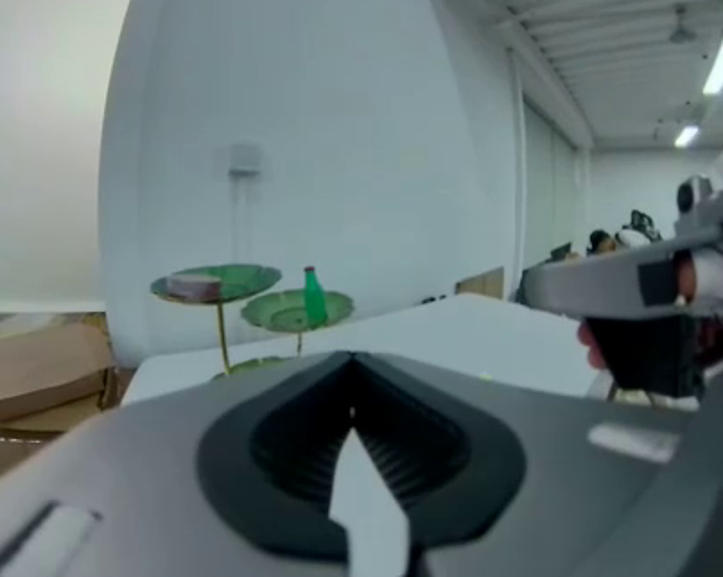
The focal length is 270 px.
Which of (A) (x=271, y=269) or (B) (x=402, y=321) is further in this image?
(B) (x=402, y=321)

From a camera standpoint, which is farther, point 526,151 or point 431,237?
point 526,151

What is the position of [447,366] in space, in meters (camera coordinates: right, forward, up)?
(0.198, 0.628, -0.185)

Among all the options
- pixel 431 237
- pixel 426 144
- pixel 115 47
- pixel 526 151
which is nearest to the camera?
pixel 115 47

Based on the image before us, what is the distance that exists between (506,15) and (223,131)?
2.158 metres

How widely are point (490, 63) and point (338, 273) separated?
5.737 feet

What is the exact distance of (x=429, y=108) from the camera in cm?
102.1

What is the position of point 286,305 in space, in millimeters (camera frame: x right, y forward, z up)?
(-151, 540, -37)

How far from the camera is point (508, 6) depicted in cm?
113.8

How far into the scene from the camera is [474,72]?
3.939 feet

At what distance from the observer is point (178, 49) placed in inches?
16.69

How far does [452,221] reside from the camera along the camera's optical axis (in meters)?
1.281

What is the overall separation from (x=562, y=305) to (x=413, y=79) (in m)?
1.218

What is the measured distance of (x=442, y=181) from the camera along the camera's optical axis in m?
1.170

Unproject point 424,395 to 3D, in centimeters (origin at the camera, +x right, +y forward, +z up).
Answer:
(1.8, 7.7, -3.1)

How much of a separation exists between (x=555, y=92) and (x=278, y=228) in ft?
10.641

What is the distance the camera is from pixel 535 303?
12.1 centimetres

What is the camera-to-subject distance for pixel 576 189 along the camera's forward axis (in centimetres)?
395.9

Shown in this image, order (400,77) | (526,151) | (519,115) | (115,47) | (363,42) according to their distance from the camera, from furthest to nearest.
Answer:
(526,151) > (519,115) > (400,77) > (363,42) > (115,47)

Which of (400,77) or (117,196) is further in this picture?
(400,77)

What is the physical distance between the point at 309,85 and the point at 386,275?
74.7cm

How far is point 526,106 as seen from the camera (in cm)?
219.8

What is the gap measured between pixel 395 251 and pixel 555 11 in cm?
223.8
